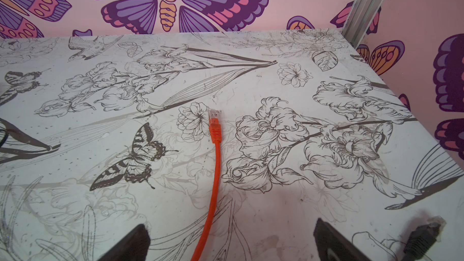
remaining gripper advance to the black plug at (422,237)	1.1 in
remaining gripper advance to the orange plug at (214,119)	5.6 in
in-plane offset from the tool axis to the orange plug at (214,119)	left by 0.7 in, then up by 0.2 in
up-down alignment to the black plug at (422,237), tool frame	down by 1.8 in
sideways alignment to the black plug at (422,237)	right by 6.2 in
